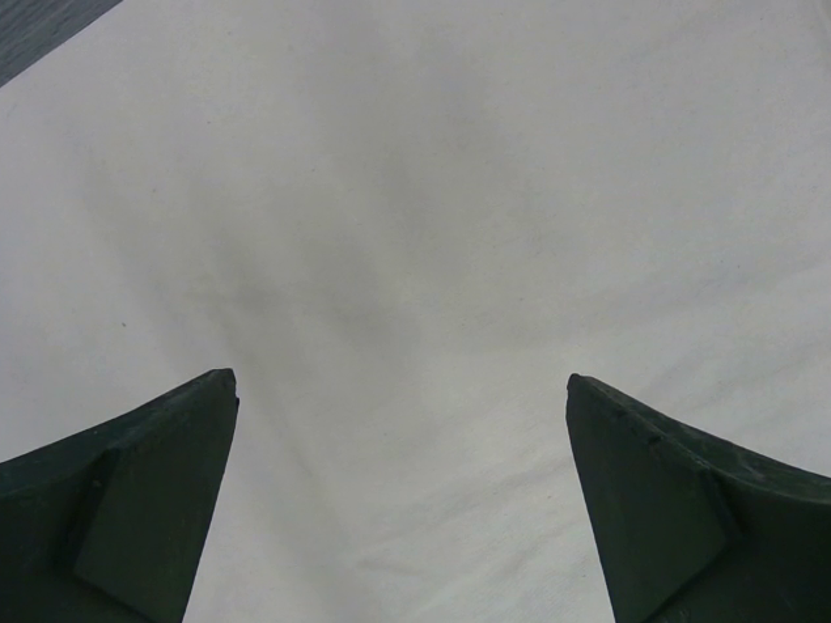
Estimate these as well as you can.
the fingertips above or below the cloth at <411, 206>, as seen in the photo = below
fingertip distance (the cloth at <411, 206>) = 13.6 cm
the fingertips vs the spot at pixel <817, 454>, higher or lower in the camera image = higher
